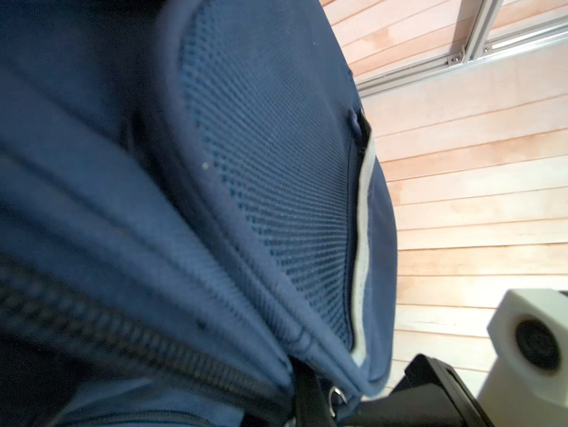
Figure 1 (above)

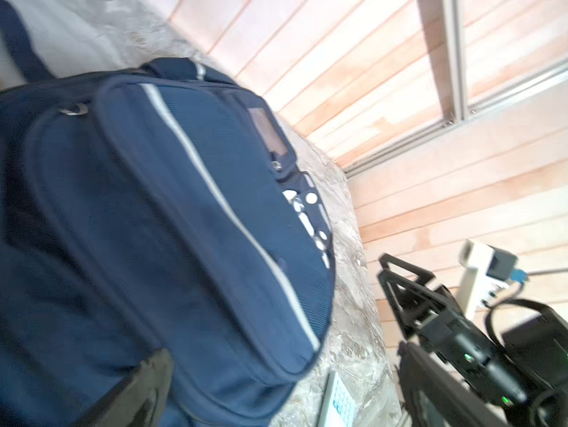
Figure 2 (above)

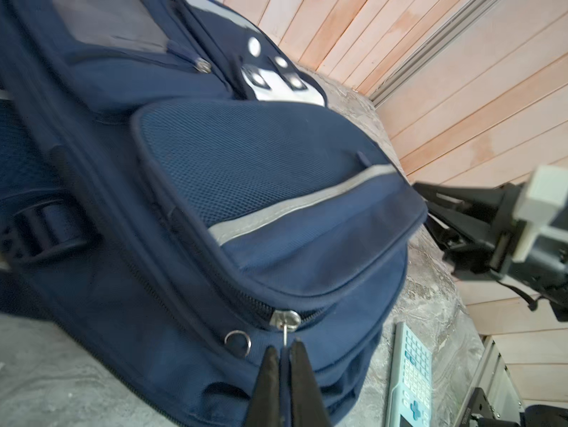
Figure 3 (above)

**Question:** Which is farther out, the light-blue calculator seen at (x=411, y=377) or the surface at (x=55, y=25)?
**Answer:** The light-blue calculator seen at (x=411, y=377)

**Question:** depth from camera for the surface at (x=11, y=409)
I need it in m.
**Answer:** 0.14 m

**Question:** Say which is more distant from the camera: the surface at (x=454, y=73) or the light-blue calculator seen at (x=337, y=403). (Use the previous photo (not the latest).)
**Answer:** The surface at (x=454, y=73)

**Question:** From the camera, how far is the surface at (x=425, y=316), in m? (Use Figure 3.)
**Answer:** 0.46 m

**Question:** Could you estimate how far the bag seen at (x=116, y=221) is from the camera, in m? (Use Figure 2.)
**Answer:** 0.13 m

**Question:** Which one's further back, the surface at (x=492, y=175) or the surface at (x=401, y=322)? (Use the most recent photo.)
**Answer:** The surface at (x=492, y=175)

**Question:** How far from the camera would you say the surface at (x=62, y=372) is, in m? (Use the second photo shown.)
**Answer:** 0.11 m

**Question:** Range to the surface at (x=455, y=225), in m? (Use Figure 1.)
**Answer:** 0.62 m

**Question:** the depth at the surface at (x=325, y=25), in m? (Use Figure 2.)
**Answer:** 0.47 m

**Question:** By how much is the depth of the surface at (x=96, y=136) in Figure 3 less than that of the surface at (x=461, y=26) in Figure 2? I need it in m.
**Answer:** 0.34 m

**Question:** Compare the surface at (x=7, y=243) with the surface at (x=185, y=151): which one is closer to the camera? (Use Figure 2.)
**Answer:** The surface at (x=7, y=243)

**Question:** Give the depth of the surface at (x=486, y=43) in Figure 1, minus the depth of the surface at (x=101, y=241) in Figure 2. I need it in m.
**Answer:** 0.46 m

